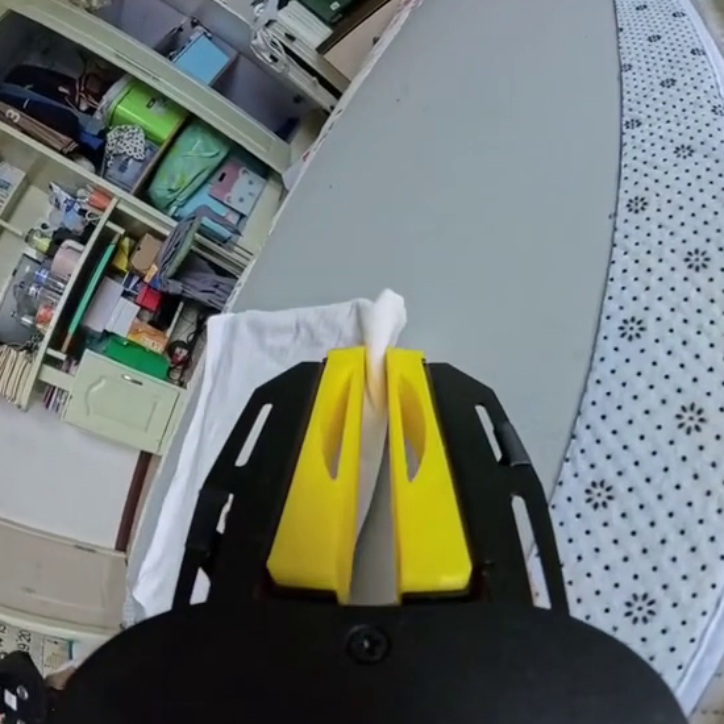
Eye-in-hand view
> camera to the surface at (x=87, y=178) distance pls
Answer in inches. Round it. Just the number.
88
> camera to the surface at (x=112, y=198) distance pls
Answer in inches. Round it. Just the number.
96
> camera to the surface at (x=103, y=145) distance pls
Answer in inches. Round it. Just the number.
94
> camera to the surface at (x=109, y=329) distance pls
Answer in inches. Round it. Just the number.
112
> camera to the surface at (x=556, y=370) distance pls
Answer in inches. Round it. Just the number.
9
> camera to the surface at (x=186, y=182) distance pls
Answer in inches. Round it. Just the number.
110
